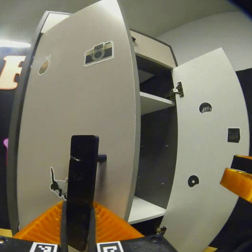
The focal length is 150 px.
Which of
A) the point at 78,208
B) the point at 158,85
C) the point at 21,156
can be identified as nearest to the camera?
the point at 78,208

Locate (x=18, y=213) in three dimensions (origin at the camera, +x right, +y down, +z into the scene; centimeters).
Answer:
(-20.9, 21.7, 21.0)

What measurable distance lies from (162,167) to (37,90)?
1.711 feet

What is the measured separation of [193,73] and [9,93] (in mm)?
920

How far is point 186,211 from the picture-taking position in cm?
39.9

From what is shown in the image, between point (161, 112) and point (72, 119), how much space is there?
0.499 metres

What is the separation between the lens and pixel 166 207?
487 millimetres

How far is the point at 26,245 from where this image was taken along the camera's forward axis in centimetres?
4.4

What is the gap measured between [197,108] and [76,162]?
0.449 m

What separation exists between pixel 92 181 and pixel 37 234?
2.47 inches

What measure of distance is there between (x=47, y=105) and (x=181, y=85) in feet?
1.530

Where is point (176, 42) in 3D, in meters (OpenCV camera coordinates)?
(0.753, -1.176, 1.604)

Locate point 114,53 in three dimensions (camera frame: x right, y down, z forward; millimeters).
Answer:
(-8, -99, 165)

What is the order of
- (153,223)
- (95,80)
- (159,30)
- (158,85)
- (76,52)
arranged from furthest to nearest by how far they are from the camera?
1. (159,30)
2. (158,85)
3. (153,223)
4. (76,52)
5. (95,80)

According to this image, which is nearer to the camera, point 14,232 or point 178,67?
point 14,232

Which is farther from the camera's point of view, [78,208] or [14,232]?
[14,232]

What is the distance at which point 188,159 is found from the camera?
18.07 inches

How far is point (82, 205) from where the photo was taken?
0.344 ft

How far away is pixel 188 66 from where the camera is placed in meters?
0.484

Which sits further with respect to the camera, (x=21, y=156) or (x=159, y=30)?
(x=159, y=30)

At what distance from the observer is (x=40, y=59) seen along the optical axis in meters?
0.265

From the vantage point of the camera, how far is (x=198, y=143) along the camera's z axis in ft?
1.433

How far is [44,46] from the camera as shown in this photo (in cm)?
27.3
